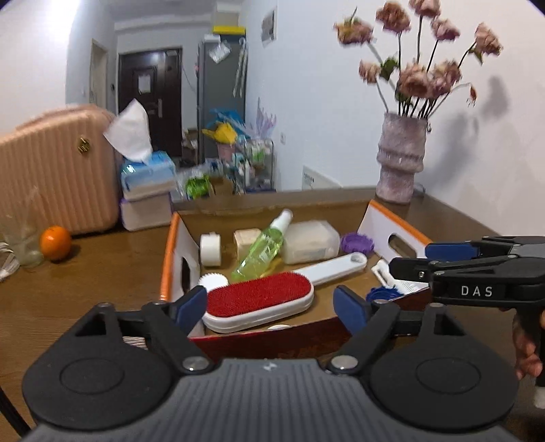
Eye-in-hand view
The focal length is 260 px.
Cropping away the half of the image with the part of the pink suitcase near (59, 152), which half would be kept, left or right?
Right
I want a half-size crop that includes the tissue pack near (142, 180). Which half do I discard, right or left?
Right
